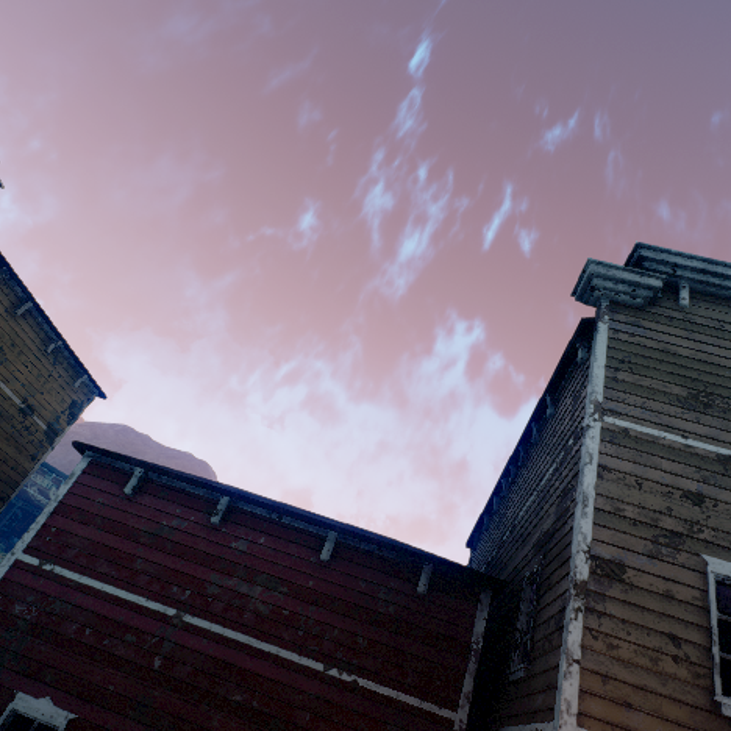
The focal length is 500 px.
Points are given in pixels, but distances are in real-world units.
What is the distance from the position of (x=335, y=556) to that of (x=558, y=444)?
14.6ft

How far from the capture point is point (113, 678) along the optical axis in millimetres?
7634

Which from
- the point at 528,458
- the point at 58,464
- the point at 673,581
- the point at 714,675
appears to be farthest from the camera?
the point at 58,464

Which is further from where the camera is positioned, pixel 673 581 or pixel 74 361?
pixel 74 361

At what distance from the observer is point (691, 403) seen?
7298 millimetres

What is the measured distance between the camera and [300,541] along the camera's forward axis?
8925mm

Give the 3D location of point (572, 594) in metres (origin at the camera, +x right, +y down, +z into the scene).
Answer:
(2.45, 2.71, 5.61)

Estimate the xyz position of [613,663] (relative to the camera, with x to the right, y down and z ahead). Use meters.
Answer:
(2.73, 3.28, 5.17)

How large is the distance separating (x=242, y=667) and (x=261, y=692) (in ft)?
1.56

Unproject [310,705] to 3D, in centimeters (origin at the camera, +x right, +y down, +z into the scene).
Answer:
(-82, 517, 737)

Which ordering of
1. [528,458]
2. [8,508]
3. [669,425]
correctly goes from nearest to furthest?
[669,425], [528,458], [8,508]

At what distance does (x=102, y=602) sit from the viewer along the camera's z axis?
834 centimetres

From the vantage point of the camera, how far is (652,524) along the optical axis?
6123mm

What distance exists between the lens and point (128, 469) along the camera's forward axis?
32.1 feet

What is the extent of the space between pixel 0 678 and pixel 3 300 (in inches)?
391

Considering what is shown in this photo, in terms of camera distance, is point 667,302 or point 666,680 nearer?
point 666,680

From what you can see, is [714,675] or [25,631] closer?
[714,675]

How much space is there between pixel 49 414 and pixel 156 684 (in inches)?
459

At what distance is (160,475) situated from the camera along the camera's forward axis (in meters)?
9.71

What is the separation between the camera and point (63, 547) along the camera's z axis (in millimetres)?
8902

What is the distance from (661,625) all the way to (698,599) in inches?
24.5

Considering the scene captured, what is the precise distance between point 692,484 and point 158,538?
863cm

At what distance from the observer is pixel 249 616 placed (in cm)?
817
